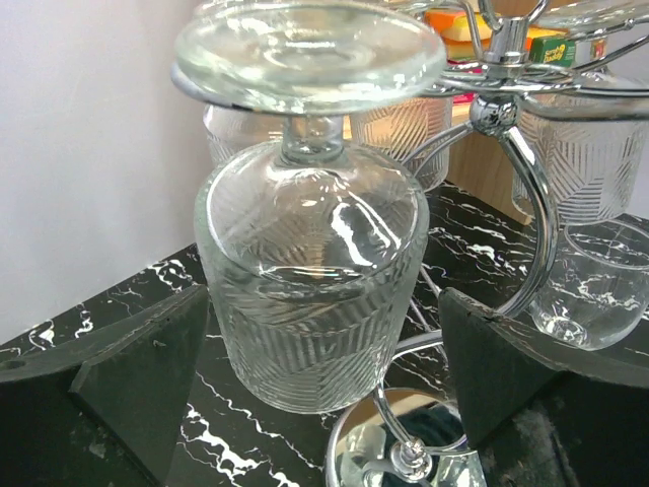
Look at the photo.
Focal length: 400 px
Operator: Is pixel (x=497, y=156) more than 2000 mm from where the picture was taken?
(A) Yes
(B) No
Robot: (B)
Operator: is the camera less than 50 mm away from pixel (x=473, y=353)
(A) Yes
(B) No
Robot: (B)
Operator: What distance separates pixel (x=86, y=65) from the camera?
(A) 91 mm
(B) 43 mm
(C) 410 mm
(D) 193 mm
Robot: (C)
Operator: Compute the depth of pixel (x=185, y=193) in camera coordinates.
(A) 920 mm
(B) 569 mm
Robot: (B)
